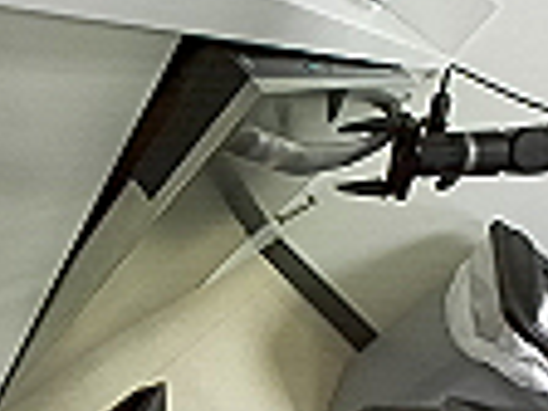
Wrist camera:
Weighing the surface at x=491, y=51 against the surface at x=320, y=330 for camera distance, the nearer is the surface at x=491, y=51.
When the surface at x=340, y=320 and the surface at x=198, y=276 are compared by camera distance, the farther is the surface at x=340, y=320.
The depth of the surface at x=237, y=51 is 0.34 m.
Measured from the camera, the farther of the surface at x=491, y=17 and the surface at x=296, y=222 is the surface at x=296, y=222.
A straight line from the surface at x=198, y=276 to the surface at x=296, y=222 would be 0.60 m long.
